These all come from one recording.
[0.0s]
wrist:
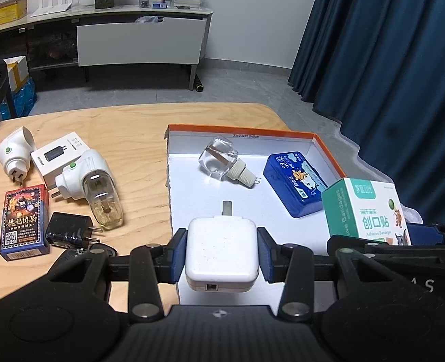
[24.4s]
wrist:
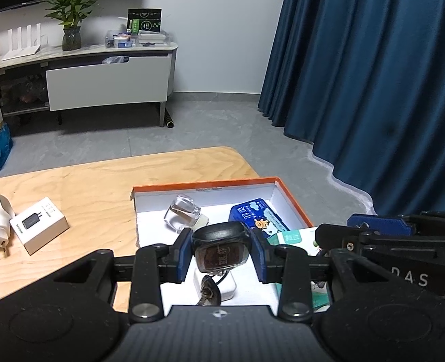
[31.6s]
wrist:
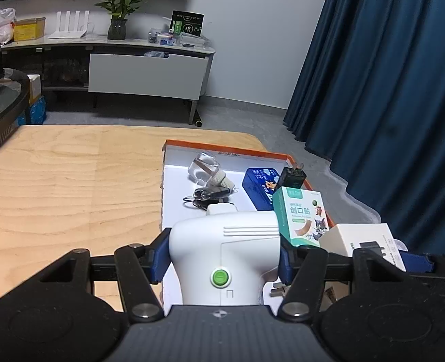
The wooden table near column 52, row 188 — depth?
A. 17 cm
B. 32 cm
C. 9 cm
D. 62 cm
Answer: B
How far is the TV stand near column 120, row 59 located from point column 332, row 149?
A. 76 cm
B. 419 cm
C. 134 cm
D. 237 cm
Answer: C
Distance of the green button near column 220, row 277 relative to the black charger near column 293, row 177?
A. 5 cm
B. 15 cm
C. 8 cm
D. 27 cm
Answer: D
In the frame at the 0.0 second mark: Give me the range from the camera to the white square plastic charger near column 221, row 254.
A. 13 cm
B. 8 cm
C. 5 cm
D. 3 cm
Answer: A
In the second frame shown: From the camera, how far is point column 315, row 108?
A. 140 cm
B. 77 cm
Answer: A
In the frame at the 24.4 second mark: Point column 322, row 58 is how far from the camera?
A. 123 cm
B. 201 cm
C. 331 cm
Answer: A
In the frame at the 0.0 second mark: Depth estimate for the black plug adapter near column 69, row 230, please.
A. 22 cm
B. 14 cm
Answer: A
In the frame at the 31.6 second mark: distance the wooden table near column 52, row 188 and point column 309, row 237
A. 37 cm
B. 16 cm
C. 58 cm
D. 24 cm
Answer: A
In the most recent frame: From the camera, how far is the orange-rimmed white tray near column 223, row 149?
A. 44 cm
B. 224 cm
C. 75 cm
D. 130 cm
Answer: A
